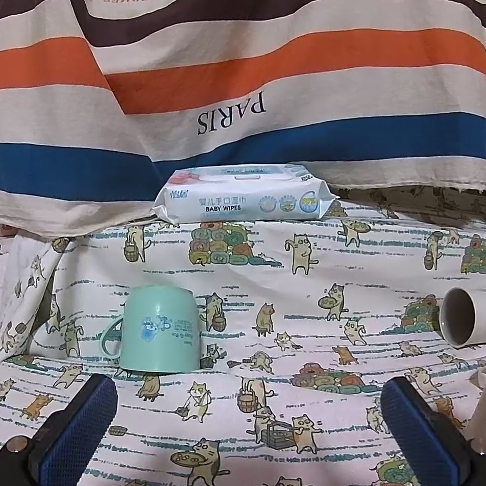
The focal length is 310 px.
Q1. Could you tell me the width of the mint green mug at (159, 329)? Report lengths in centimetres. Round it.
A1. 9 centimetres.

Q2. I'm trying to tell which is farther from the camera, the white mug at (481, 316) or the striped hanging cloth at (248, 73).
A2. The striped hanging cloth.

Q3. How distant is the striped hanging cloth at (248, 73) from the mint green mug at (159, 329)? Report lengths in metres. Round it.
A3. 0.37 metres.

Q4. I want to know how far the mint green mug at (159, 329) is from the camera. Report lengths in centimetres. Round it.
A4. 31 centimetres.

